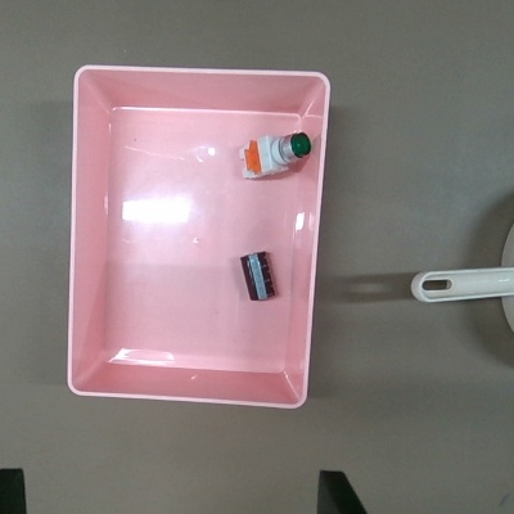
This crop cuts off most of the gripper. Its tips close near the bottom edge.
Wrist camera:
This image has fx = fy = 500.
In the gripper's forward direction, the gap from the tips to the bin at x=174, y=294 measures 17 in.
